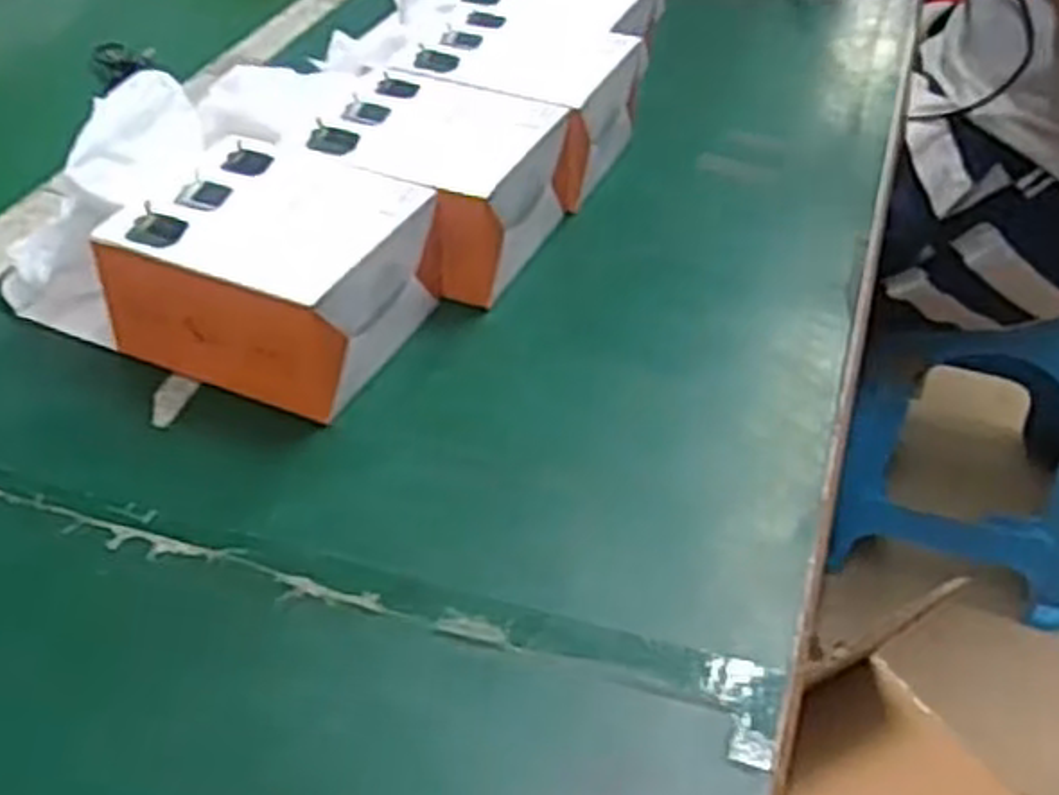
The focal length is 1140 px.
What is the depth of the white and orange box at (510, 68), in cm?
63.5
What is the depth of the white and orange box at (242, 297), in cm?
49.7
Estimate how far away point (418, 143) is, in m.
0.530
